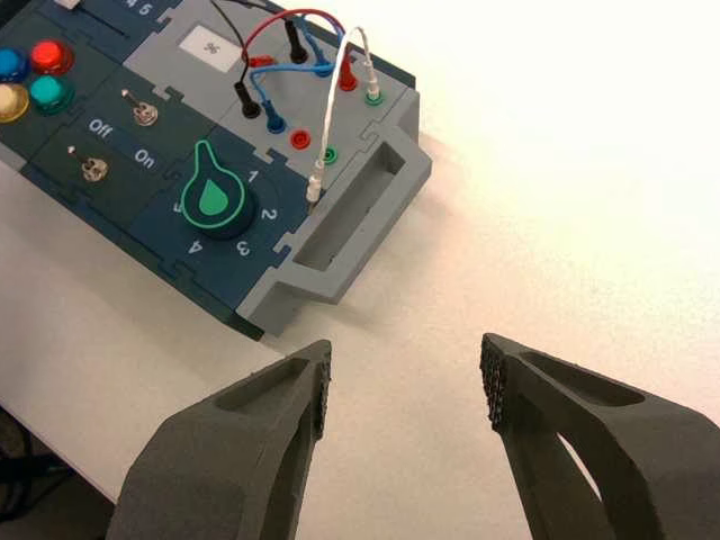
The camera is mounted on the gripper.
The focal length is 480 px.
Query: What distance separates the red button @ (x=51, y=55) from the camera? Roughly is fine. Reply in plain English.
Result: The distance from the camera to the red button @ (x=51, y=55) comes out to 372 mm.
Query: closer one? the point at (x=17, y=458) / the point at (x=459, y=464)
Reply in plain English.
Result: Between the point at (x=17, y=458) and the point at (x=459, y=464), the one that comes first in depth is the point at (x=459, y=464).
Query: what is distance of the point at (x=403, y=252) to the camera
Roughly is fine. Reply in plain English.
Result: The point at (x=403, y=252) is at a depth of 399 mm.
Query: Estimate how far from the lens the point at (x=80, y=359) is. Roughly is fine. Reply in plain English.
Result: Looking through the camera, the point at (x=80, y=359) is about 402 mm away.
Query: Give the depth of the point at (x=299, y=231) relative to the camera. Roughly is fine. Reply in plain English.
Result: The distance from the camera to the point at (x=299, y=231) is 318 mm.
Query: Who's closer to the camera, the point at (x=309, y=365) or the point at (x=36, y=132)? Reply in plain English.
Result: Of the point at (x=309, y=365) and the point at (x=36, y=132), the camera is closer to the point at (x=309, y=365).
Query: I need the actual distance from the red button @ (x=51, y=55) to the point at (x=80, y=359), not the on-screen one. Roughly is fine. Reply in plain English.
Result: The estimated distance from the point at (x=80, y=359) to the red button @ (x=51, y=55) is 240 mm.
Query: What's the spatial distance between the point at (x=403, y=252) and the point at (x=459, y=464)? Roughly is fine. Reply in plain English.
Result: The Euclidean distance from the point at (x=403, y=252) to the point at (x=459, y=464) measures 169 mm.
